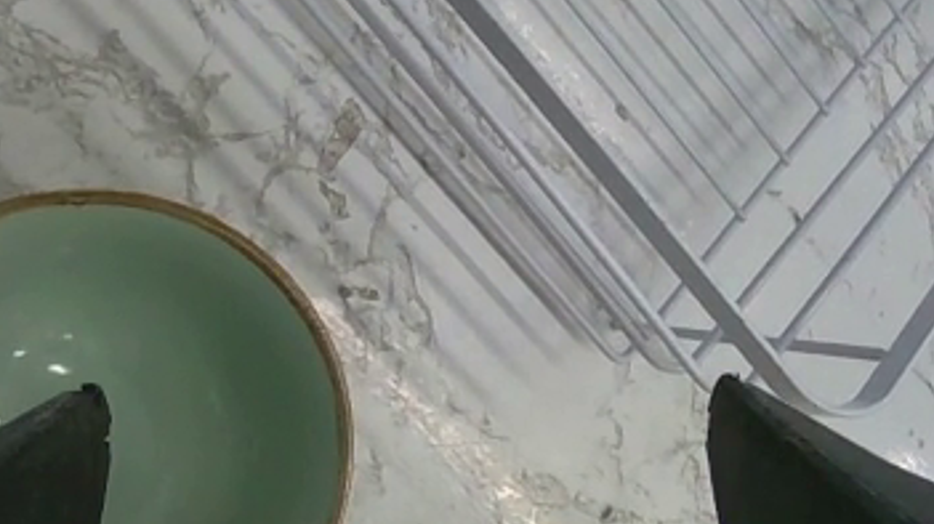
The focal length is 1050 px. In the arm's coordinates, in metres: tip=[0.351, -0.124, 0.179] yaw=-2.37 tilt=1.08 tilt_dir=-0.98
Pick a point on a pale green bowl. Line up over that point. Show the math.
Pale green bowl: pixel (206, 437)
Going straight down, the gripper lands at: (248, 432)
Error right in the image ≈ -0.008 m
Error up in the image ≈ -0.002 m
Image right, in the arm's axes = (cos(yaw), sin(yaw)) = (cos(-2.37), sin(-2.37)) = (-0.717, -0.697)
Image up, in the arm's axes = (-sin(yaw), cos(yaw)) = (0.697, -0.717)
Move = error right × image right + error up × image up = -0.008 × (-0.717, -0.697) + (-0.002) × (0.697, -0.717) = (0.004, 0.007) m
Goal = tip + move = (0.351, -0.124) + (0.004, 0.007) = (0.355, -0.117) m
Length of the move = √(0.004² + 0.007²) = 0.008 m
Lined up already (within 0.02 m)? 0.008 < 0.02, so yes
